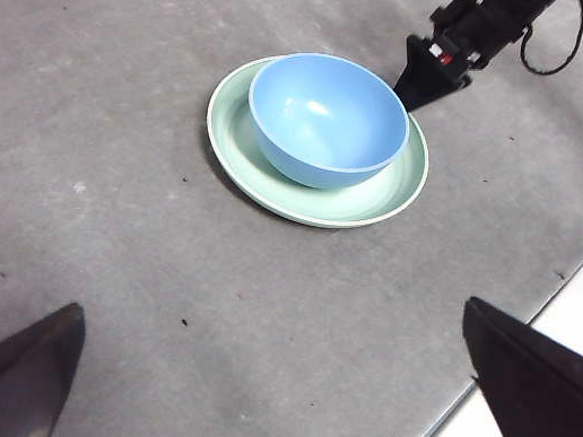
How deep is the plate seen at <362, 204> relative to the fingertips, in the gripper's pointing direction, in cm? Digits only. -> 29.6
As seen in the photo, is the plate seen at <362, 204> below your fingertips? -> nope
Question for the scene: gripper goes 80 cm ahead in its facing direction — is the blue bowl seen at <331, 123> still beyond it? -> nope
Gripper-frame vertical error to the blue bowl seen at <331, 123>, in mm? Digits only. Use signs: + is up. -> -37
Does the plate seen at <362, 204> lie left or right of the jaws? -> right
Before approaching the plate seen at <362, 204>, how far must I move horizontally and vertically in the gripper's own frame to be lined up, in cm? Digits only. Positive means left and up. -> (-7.1, -9.1)
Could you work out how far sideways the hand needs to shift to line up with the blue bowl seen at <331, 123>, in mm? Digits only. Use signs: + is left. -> -50
